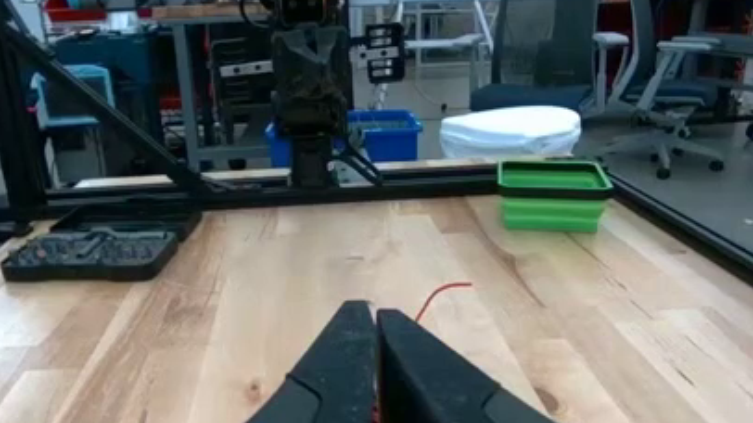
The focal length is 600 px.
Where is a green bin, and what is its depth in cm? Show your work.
Pixel: (557, 193)
Edge pixels: (501, 195), (611, 195)
Apparent span = 611 - 501 = 110 px
True span ~ 10.6 cm
Distance from the camera = focal length * true span / apparent span = 600 * 10.6 / 110 = 57.8 cm
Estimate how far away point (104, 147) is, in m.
2.669
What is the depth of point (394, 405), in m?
0.086
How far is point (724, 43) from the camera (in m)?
3.236
